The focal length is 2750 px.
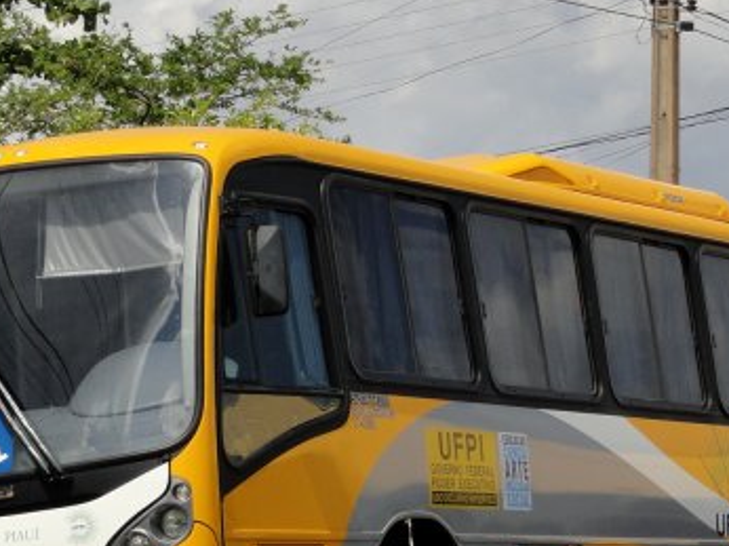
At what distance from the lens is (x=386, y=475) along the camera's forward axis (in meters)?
15.0

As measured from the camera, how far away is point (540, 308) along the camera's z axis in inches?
668

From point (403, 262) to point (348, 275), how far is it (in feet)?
2.23

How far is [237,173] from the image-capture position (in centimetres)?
1430

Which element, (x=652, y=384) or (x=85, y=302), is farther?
(x=652, y=384)

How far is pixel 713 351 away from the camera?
62.1ft

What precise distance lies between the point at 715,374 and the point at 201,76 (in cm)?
2930

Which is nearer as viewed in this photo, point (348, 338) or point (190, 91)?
point (348, 338)

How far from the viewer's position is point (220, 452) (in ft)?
44.8

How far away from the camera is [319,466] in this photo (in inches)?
567

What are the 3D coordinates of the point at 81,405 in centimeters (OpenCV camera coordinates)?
(-142, 66, 1375)

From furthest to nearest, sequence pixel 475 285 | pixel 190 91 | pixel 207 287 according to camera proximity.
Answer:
pixel 190 91
pixel 475 285
pixel 207 287

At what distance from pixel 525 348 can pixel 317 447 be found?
2632mm

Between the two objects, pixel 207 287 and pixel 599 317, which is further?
pixel 599 317

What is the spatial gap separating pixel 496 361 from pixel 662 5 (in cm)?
1359

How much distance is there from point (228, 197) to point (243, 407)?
1.10 meters

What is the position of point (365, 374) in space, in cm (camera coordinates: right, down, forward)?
(1, 55, 1497)

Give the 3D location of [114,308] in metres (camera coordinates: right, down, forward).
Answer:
(-1.26, 0.18, 13.92)

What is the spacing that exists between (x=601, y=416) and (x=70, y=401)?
15.2 ft

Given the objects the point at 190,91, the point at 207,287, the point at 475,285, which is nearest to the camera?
the point at 207,287

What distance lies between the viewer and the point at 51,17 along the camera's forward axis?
2065cm

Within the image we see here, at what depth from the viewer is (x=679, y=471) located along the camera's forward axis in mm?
18110

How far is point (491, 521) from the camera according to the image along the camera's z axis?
15.9 meters
